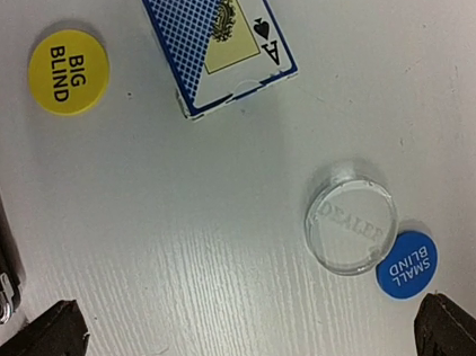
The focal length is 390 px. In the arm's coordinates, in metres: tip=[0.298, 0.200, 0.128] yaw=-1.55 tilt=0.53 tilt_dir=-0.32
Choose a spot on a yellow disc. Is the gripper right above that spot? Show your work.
Yellow disc: at (70, 62)
Going straight down, the gripper lands at: (206, 226)
Error right in the image ~ -0.078 m
Error up in the image ~ 0.096 m
Image right, in the arm's axes = (cos(yaw), sin(yaw)) = (cos(-1.55), sin(-1.55)) = (0.021, -1.000)
Image up, in the arm's axes = (-sin(yaw), cos(yaw)) = (1.000, 0.021)
Move = error right * image right + error up * image up = -0.078 * (0.021, -1.000) + 0.096 * (1.000, 0.021) = (0.094, 0.080) m
Target = tip + move = (0.298, 0.200) + (0.094, 0.080) = (0.392, 0.280) m
Length of the move = sqrt(0.094**2 + 0.080**2) = 0.123 m
Lined up (within 0.02 m)? 0.123 >= 0.02, so no
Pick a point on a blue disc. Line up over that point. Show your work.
Blue disc: at (408, 267)
Going straight down, the gripper lands at: (206, 226)
Error right in the image ~ 0.137 m
Error up in the image ~ -0.041 m
Image right, in the arm's axes = (cos(yaw), sin(yaw)) = (cos(-1.55), sin(-1.55)) = (0.021, -1.000)
Image up, in the arm's axes = (-sin(yaw), cos(yaw)) = (1.000, 0.021)
Move = error right * image right + error up * image up = 0.137 * (0.021, -1.000) + (-0.041) * (1.000, 0.021) = (-0.038, -0.138) m
Target = tip + move = (0.298, 0.200) + (-0.038, -0.138) = (0.260, 0.062) m
Length of the move = sqrt((-0.038)**2 + (-0.138)**2) = 0.143 m
Lined up before the move (within 0.02 m)? 0.143 >= 0.02, so no
